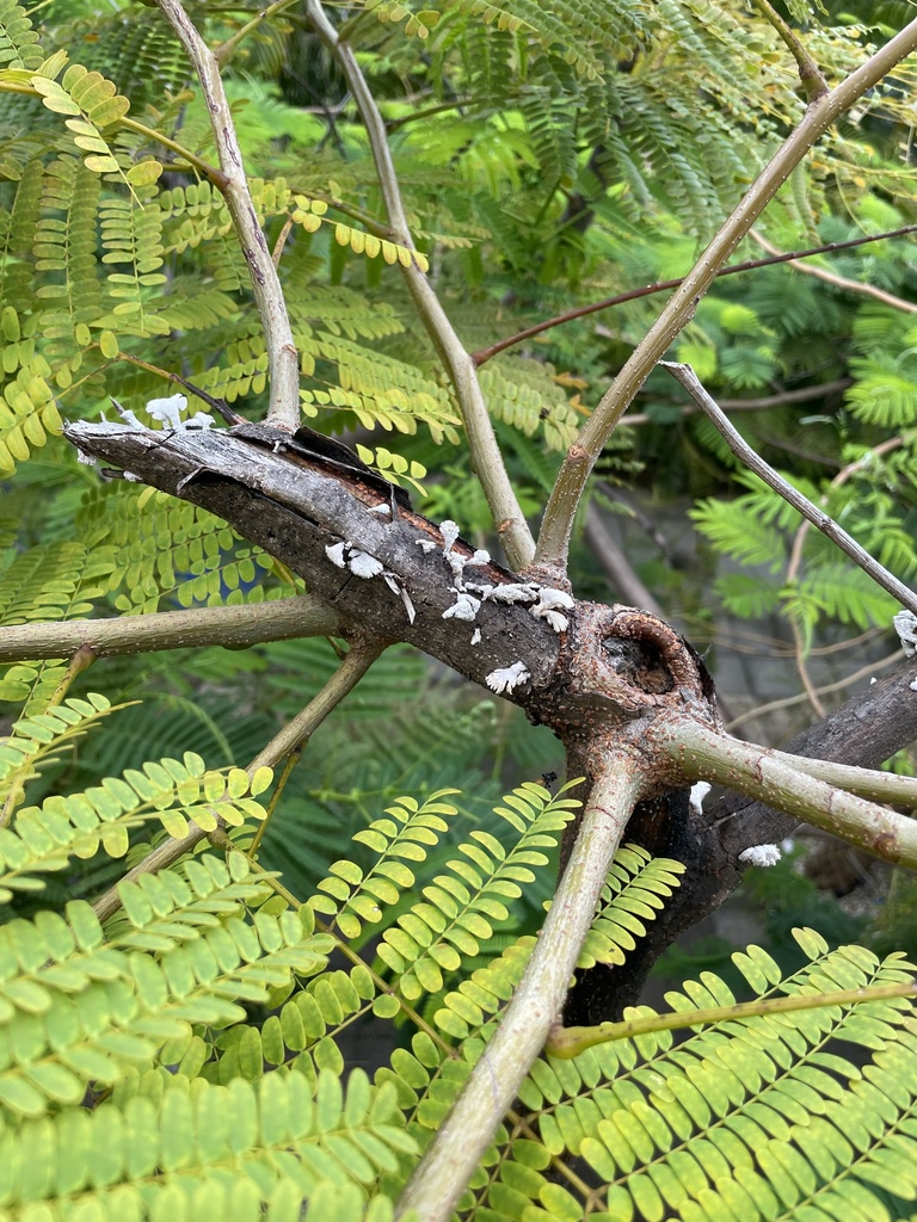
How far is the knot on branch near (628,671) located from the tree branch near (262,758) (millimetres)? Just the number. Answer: 157
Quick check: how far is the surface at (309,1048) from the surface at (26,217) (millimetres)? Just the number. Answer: 409
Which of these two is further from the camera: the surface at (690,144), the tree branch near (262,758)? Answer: surface at (690,144)
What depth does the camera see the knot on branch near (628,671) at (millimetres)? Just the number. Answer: 476
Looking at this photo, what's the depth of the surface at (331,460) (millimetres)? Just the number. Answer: 448
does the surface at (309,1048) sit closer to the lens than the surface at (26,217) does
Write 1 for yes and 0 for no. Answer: 1
